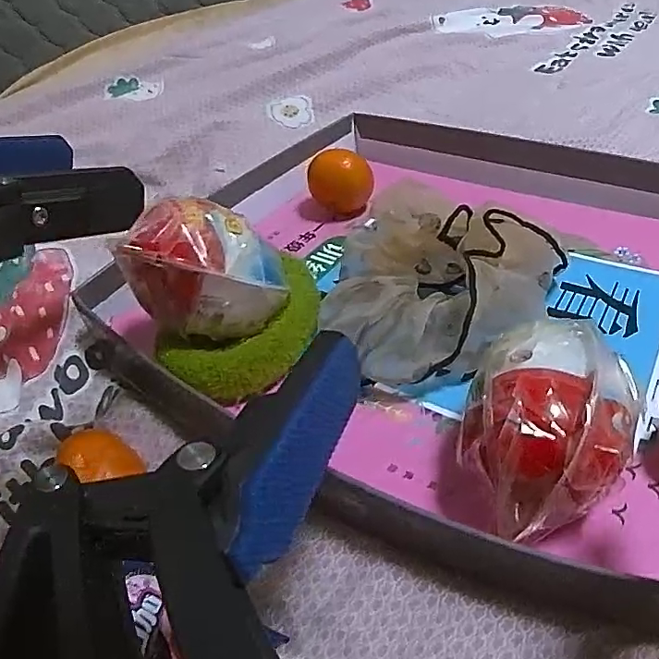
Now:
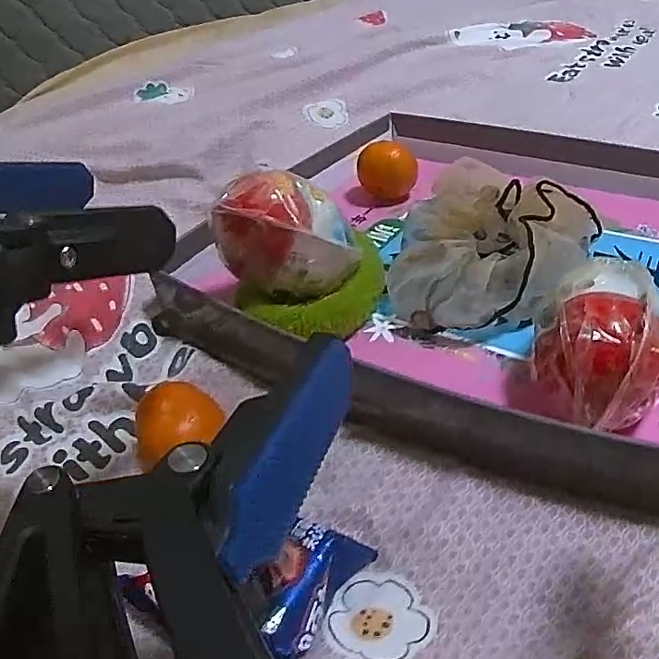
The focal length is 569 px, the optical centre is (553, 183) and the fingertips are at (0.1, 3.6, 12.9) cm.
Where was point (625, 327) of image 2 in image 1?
[562, 416]
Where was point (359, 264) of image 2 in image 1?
[286, 301]
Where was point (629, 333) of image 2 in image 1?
[567, 425]
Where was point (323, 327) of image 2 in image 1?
[242, 376]
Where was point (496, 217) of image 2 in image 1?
[442, 248]
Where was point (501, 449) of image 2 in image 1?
[422, 537]
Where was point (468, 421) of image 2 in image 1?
[383, 506]
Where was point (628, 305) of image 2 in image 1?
[568, 387]
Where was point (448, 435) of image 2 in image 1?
[364, 517]
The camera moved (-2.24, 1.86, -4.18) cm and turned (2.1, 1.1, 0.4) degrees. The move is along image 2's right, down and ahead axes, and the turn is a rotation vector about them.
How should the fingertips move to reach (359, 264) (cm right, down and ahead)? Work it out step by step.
In image 1: (286, 301)
Lens distortion: too large to triangulate
Depth by eye ≈ 24.1 cm
Right of the camera ≈ -8.7 cm
Down from the camera ≈ 3.6 cm
From the fingertips = (right, down, depth) - fingertips = (-8.7, 3.6, 24.1) - (0.1, 3.6, 12.9) = (-8.8, 0.0, 11.2) cm
Is that point where the fingertips would close? no
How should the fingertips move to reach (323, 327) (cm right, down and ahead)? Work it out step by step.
In image 1: (242, 376)
Lens distortion: too large to triangulate
Depth by eye ≈ 21.5 cm
Right of the camera ≈ -9.4 cm
Down from the camera ≈ 5.9 cm
From the fingertips = (right, down, depth) - fingertips = (-9.4, 5.9, 21.5) - (0.1, 3.6, 12.9) = (-9.5, 2.3, 8.6) cm
Is that point where the fingertips would close? no
